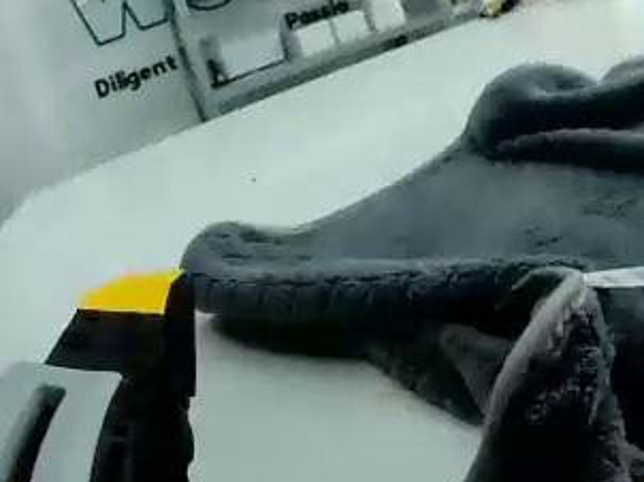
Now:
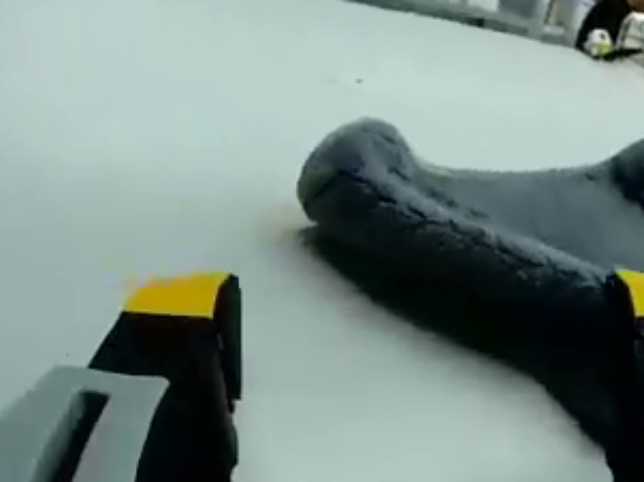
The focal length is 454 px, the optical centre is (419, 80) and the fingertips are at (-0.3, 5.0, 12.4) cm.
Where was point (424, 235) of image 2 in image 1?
[269, 296]
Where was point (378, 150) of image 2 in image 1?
[212, 248]
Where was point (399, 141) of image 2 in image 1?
[236, 230]
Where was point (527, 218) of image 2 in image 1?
[383, 232]
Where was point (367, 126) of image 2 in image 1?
[208, 232]
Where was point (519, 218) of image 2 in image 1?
[371, 237]
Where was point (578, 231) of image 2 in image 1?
[434, 220]
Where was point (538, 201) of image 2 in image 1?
[396, 209]
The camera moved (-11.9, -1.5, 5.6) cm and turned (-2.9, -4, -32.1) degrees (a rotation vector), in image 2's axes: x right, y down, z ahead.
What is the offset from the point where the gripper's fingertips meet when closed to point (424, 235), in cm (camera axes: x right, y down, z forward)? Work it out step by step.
Same point in image 1: (269, 296)
Lens distortion: too large to triangulate
Estimated depth ~ 15.9 cm
Right of the camera ~ 0.2 cm
Down from the camera ~ 5.6 cm
From the fingertips = (right, down, depth) - fingertips = (0.2, 5.6, 15.9) - (-0.3, 5.0, 12.4) = (0.5, 0.6, 3.5) cm
Between the fingers? no
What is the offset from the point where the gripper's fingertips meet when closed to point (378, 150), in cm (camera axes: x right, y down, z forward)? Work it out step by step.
Same point in image 1: (212, 248)
Lens distortion: too large to triangulate
Estimated depth ~ 19.4 cm
Right of the camera = (x - centre x) * depth / focal length = (378 - 419) * 19.4 / 454 = -1.8 cm
Down from the camera = (y - centre y) * depth / focal length = (150 - 80) * 19.4 / 454 = 3.0 cm
From the fingertips = (right, down, depth) - fingertips = (-1.8, 3.0, 19.4) - (-0.3, 5.0, 12.4) = (-1.5, -2.0, 7.0) cm
Between the fingers? no
